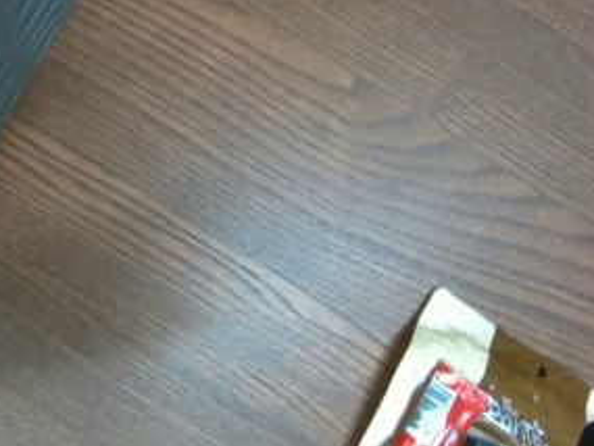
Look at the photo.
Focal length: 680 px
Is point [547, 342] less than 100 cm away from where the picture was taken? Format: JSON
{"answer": true}
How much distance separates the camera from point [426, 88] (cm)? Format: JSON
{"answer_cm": 41.3}
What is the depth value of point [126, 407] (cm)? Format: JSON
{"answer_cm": 36.9}
